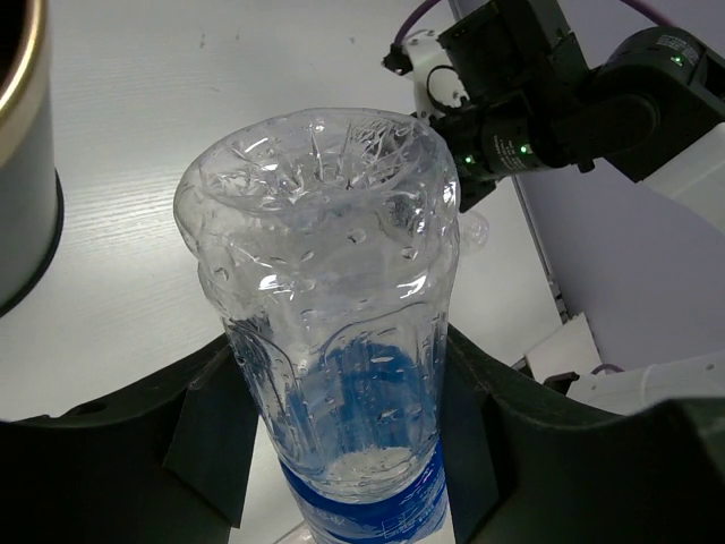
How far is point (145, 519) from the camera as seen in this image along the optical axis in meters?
0.070

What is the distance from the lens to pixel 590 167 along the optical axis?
0.917 ft

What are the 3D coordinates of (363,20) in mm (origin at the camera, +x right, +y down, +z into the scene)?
(-4, -364, 623)

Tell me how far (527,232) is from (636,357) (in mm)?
278

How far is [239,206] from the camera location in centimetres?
10.5

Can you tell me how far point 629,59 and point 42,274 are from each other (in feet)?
1.454

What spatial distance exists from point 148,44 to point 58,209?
0.197m

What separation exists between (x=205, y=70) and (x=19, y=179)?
326mm

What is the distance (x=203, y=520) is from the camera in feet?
0.291

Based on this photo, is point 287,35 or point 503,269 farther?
point 503,269

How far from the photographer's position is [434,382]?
12.5cm

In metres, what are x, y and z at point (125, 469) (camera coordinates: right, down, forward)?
(-0.033, 0.026, 0.061)

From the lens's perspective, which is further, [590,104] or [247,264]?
[590,104]

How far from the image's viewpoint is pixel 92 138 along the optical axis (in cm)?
40.0

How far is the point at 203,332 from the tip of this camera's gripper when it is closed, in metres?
0.316

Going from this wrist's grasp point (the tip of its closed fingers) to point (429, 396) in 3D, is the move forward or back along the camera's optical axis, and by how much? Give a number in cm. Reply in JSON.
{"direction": "back", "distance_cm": 2.7}

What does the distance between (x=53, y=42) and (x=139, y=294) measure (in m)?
0.240

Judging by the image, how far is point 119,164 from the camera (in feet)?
1.342

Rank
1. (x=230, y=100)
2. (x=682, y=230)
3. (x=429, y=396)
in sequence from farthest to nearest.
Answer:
1. (x=682, y=230)
2. (x=230, y=100)
3. (x=429, y=396)

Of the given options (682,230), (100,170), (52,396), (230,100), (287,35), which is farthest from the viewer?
(682,230)

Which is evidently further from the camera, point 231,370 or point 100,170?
point 100,170

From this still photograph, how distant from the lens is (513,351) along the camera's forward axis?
0.679m

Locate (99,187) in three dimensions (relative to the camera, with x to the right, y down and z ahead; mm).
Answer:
(-240, -82, 396)

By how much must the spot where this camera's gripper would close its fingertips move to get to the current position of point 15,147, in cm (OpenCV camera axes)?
(-13.0, -6.7, 2.0)

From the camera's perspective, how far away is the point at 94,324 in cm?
37.6

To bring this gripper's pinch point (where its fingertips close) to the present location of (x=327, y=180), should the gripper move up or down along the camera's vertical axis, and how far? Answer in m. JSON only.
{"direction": "up", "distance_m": 0.042}

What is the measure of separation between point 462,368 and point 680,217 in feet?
2.269
